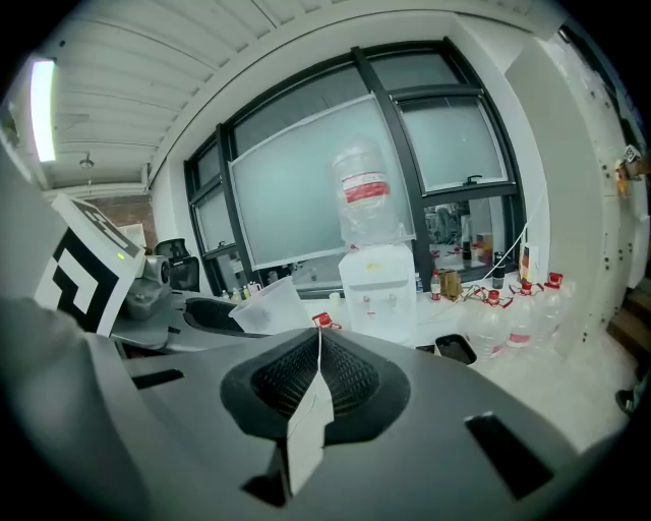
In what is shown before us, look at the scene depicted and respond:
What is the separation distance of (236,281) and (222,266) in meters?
0.33

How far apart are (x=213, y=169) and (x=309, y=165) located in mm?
1464

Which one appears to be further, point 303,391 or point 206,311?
point 206,311

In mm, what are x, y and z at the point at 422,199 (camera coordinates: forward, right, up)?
(931, 683, 405)

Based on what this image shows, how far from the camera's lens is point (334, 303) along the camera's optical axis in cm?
113.2

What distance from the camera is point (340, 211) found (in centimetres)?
64.2

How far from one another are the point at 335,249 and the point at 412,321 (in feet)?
2.73

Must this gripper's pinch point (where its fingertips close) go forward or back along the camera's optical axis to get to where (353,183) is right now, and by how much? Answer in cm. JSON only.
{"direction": "forward", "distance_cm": 45.5}

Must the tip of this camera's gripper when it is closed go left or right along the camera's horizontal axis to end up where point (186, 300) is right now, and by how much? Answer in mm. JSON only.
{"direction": "left", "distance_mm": 118}

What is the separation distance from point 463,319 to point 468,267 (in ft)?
2.18

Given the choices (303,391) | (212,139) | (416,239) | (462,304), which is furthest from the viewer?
(212,139)

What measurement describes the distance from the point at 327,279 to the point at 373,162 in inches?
46.48

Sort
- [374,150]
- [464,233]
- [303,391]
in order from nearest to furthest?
[303,391] → [374,150] → [464,233]

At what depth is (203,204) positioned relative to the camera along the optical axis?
1.71m

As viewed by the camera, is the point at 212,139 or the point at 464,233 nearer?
the point at 464,233

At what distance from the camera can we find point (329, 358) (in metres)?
0.09

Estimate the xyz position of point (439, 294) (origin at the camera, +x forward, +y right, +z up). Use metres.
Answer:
(0.839, 0.739, -0.235)

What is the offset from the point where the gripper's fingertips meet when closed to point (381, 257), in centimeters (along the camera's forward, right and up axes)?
(45.8, 22.5, 5.3)

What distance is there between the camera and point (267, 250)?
5.015 ft

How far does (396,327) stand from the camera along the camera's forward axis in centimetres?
63.7

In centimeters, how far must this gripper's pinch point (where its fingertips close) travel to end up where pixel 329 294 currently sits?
126.5

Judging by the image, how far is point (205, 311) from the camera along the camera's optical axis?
0.12m

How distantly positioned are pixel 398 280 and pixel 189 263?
161.5cm

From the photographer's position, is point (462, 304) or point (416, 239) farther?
point (416, 239)

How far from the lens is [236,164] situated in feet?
4.64

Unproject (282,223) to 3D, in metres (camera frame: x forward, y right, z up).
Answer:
(1.391, -0.397, 0.324)

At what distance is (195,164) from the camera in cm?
169.6
